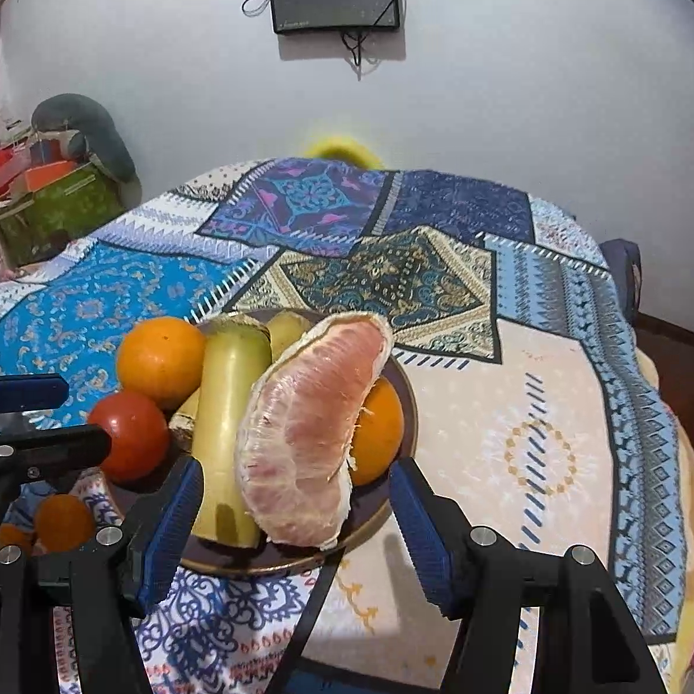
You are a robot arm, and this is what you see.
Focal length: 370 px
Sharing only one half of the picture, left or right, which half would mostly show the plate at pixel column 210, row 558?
left
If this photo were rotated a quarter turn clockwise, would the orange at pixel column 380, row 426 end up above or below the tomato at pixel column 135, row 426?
below
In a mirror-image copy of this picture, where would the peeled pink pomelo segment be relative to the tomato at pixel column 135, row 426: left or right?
left
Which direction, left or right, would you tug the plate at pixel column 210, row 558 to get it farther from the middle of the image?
left
